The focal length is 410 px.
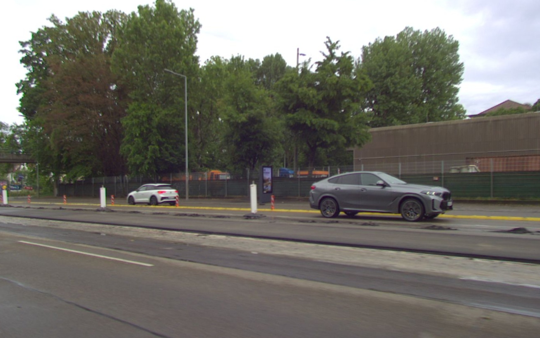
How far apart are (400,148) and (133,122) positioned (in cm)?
2882

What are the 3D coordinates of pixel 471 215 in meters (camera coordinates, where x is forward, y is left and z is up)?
(17.81, -8.34, -1.88)

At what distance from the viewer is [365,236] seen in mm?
10244

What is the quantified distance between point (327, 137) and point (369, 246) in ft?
63.1

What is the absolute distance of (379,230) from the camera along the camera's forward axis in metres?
11.3

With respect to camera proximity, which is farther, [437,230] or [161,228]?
[161,228]

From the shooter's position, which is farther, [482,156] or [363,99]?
[482,156]

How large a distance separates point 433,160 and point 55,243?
41.7 metres

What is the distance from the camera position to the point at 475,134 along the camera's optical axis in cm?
4291

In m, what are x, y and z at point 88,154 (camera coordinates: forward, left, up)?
(49.83, 22.63, 1.77)

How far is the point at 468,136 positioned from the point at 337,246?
127 feet

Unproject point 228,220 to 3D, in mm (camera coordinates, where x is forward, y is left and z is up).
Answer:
(15201, 1572, -1854)

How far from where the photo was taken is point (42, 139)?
51716 mm

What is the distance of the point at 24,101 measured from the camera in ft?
188

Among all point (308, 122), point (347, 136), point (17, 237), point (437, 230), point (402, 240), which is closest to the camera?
point (402, 240)

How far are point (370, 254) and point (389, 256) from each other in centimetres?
37

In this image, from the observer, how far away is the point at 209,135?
155ft

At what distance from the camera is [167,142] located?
132 feet

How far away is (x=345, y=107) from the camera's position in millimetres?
27516

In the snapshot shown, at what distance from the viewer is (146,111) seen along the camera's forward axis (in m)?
40.0

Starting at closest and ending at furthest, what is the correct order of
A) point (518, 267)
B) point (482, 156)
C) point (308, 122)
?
point (518, 267) → point (308, 122) → point (482, 156)

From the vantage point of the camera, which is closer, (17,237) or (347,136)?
(17,237)

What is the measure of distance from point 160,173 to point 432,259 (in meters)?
38.8
